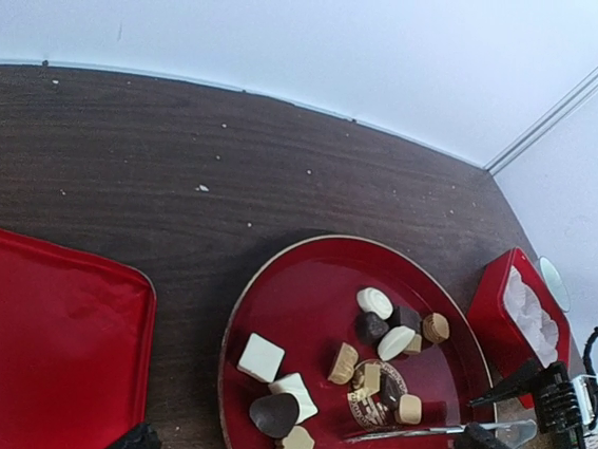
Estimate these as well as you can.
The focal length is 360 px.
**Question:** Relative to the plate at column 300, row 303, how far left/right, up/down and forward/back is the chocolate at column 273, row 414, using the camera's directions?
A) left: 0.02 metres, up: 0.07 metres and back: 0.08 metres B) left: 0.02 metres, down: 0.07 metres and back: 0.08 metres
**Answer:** B

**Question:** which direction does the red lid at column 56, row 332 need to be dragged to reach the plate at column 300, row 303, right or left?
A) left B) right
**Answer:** B

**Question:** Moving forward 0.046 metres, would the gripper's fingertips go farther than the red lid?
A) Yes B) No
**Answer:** B

